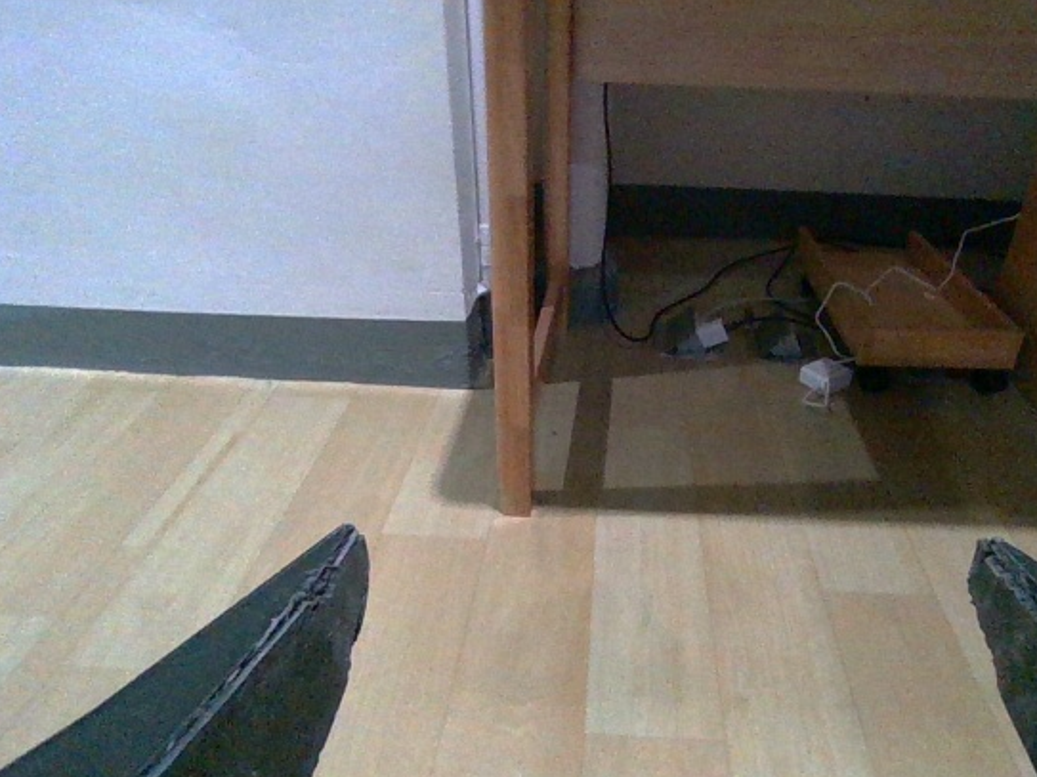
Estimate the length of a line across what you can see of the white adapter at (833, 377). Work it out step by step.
True span ≈ 8.0 cm
Edge pixels: (799, 377), (852, 377)
Apparent span = 852 - 799 = 53 px
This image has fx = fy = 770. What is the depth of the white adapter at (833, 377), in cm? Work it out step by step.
Depth = focal length × true span / apparent span = 770 × 8.0 / 53 = 116.2 cm
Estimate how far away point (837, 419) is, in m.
1.063
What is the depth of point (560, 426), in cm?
103.1
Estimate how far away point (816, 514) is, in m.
0.892
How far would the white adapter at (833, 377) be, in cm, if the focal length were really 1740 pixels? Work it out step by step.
Depth = focal length × true span / apparent span = 1740 × 8.0 / 53 = 262.6 cm
